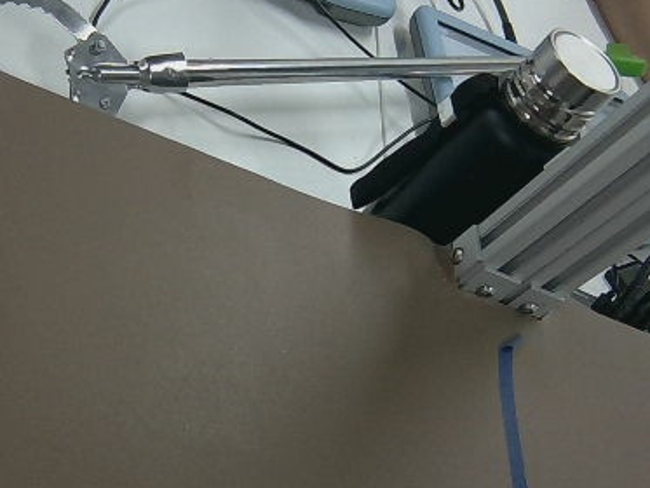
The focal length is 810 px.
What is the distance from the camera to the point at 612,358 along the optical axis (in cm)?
52.2

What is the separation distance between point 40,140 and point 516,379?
28.5 centimetres

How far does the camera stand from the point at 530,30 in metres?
0.99

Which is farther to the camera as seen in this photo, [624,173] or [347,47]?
[347,47]

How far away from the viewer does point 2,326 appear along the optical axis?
1.028 ft

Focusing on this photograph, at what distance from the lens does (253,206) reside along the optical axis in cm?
42.6

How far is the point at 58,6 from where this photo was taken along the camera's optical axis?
0.50 meters

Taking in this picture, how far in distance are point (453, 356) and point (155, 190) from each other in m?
0.18

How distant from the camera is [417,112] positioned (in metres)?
0.76

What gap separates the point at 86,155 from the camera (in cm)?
38.4

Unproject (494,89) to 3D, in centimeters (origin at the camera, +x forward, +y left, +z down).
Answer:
(45.6, -9.2, -8.4)

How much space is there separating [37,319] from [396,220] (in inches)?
9.86

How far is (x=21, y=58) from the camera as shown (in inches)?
21.40

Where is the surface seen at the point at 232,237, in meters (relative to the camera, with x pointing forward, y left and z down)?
(0.406, 0.046, -0.003)

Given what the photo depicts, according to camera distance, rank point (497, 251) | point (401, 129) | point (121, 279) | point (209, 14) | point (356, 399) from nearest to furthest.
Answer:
point (121, 279) < point (356, 399) < point (497, 251) < point (209, 14) < point (401, 129)

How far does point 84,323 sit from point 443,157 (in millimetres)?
238

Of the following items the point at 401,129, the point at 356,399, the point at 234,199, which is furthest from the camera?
the point at 401,129

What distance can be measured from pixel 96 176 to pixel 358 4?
450mm

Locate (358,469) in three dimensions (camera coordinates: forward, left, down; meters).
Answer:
(0.368, -0.015, 0.103)

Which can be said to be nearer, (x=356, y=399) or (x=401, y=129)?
(x=356, y=399)

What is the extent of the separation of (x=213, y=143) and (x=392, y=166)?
0.517ft

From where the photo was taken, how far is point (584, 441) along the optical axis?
0.46 meters

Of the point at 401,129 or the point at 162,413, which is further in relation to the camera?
the point at 401,129
